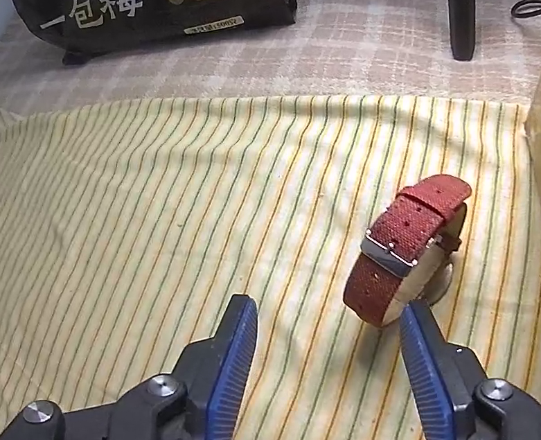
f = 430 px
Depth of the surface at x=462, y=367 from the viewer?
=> 0.082 m
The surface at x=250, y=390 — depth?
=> 0.173 m
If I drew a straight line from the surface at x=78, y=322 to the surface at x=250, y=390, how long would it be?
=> 0.107 m
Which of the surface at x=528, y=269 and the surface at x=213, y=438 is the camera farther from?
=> the surface at x=528, y=269
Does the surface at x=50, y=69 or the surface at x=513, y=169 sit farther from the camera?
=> the surface at x=50, y=69
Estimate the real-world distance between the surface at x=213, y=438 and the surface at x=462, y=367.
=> 0.054 m
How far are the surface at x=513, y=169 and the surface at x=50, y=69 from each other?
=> 0.394 m
